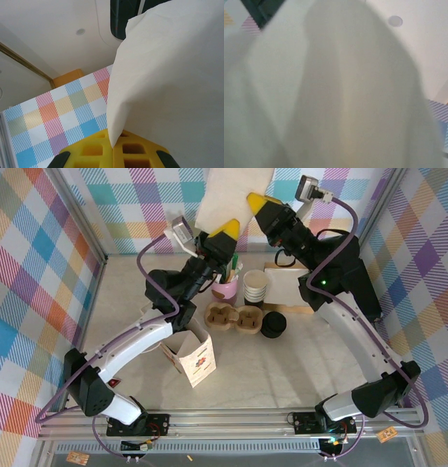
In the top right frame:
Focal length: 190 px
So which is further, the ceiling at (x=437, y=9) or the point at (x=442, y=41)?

point at (x=442, y=41)

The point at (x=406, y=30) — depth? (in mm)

1789

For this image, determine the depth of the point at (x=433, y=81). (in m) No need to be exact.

2.27

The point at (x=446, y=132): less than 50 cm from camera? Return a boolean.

False

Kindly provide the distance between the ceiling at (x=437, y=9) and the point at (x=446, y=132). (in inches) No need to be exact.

49

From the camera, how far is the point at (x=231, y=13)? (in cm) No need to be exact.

58

